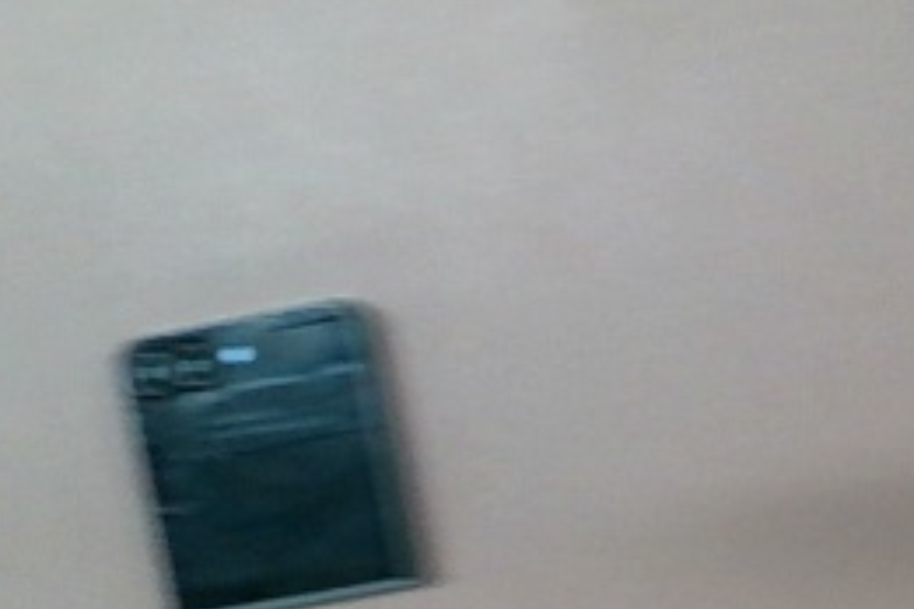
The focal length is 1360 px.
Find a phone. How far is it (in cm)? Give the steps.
Position in the image: (260, 411)
Opposite edges: (242, 320), (297, 605)
Size in the image = √((297 - 242)² + (605 - 320)²) = 290 px
Physical size ≈ 8.4 cm
Distance from the camera = focal length · physical size / size in the image = 1360 · 8.4 / 290 = 39.4 cm
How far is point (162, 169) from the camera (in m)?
0.386
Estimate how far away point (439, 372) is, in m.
0.387
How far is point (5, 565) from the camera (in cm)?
40.2
